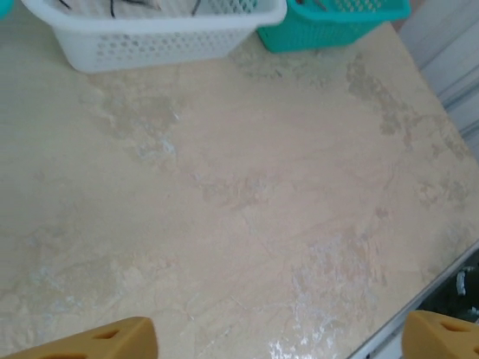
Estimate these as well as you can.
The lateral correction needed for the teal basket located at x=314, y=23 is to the right.
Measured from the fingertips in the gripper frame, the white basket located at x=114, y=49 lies 16 centimetres left, 7 centimetres up and 29 centimetres forward.
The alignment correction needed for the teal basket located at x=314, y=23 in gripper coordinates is 5 centimetres right and 9 centimetres up.
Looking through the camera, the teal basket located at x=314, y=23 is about 43 centimetres away.
